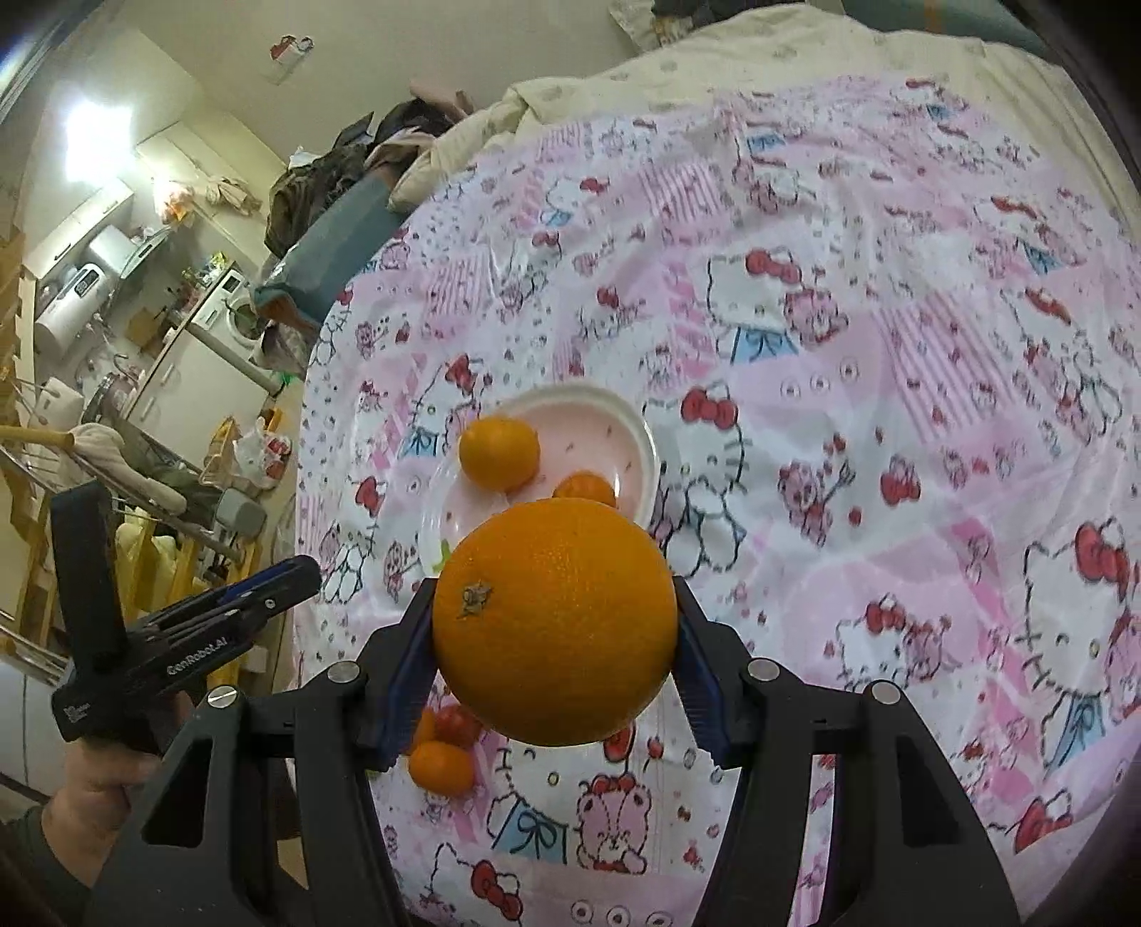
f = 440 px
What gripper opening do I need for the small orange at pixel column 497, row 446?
6.4cm
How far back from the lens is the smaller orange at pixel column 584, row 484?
The depth is 29.0cm.
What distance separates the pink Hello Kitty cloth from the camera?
It's about 23.1cm away.
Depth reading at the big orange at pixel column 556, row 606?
Its depth is about 8.7cm.
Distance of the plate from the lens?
It's roughly 34.6cm from the lens.
